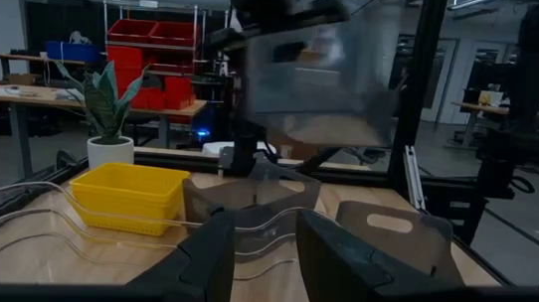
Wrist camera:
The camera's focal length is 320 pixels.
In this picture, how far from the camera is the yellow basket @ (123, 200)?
47.0 centimetres

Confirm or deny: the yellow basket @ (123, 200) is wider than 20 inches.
no

